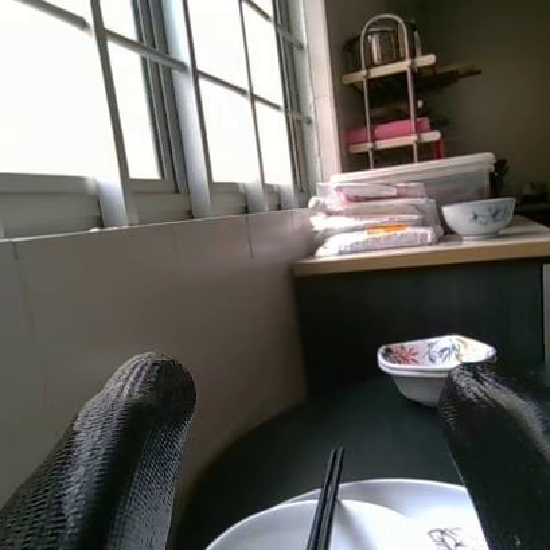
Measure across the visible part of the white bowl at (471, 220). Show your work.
Real span ≈ 9.8 cm
Edges: (447, 223), (511, 216)
Apparent span = √((511 - 447)² + (223 - 216)²) = 64 px
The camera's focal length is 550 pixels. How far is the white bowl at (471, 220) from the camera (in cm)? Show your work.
Depth = focal length × real span / apparent span = 550 × 9.8 / 64 = 84.2 cm
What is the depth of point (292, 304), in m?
0.867
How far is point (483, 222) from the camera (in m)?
0.854
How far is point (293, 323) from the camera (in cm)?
86.9
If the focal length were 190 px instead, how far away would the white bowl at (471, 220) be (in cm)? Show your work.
Depth = focal length × real span / apparent span = 190 × 9.8 / 64 = 29.1 cm
